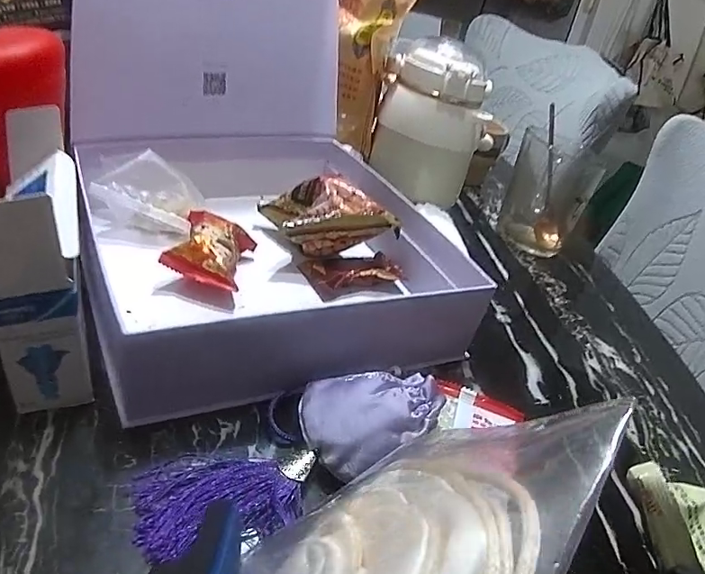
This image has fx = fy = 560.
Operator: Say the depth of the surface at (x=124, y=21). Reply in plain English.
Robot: The estimated depth of the surface at (x=124, y=21) from the camera is 14 in.
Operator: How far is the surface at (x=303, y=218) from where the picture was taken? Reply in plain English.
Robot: The scene depth at the surface at (x=303, y=218) is 14 in.
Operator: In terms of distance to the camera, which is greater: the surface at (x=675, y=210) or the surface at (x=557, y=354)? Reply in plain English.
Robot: For the surface at (x=675, y=210) versus the surface at (x=557, y=354), the deeper object is the surface at (x=675, y=210).
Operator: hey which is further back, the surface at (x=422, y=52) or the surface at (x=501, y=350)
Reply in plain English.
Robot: Looking at the surface at (x=422, y=52) and the surface at (x=501, y=350), the one further back is the surface at (x=422, y=52).
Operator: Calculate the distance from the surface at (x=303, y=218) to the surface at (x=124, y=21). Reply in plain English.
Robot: A string stretched from the surface at (x=303, y=218) to the surface at (x=124, y=21) would measure 8 in.
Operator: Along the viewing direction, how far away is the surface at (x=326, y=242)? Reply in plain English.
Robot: The estimated depth of the surface at (x=326, y=242) from the camera is 15 in.
